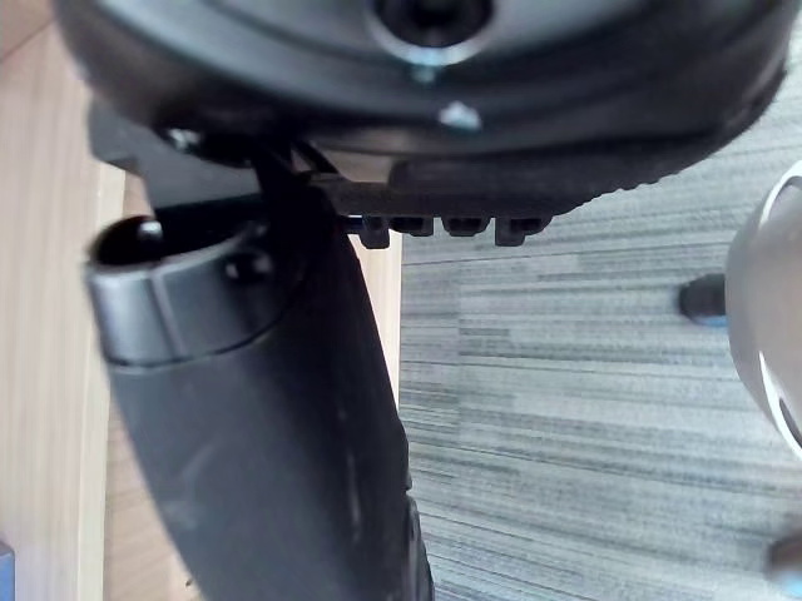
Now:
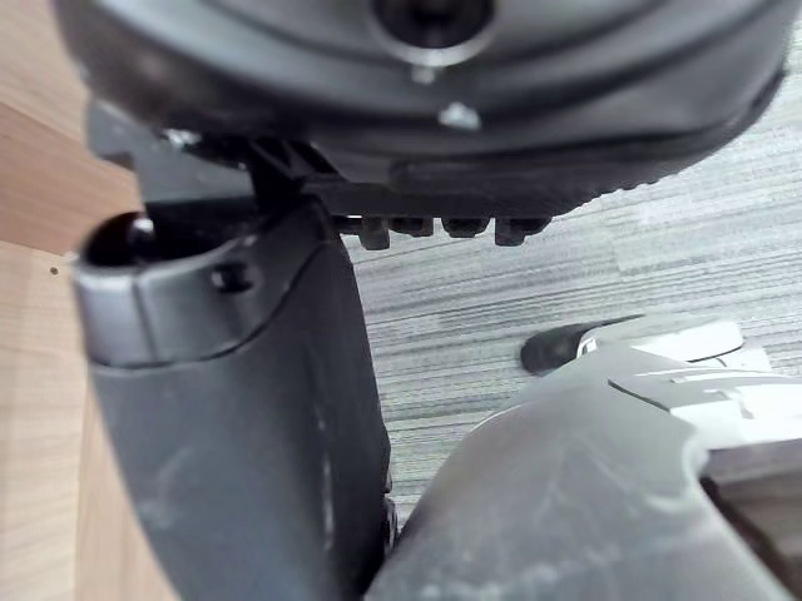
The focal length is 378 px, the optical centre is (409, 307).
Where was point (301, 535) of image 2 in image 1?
moved
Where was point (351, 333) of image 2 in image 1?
on the gripper
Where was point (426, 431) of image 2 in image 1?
[555, 373]
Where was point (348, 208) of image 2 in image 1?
on the gripper
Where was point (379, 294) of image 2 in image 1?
hidden
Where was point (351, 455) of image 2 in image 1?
on the gripper
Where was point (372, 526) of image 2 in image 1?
on the gripper
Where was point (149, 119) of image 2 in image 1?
on the gripper
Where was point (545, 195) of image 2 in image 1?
on the gripper
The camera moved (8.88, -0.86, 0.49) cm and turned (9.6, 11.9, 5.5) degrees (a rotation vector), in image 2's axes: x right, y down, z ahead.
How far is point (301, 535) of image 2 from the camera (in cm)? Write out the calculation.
Match in image 1: it moved, so can't triangulate
Estimated depth ~ 5.6 cm
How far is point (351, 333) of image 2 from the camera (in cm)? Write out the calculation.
Match in image 1: it moves with the camera, so can't triangulate
Estimated depth ~ 7.2 cm
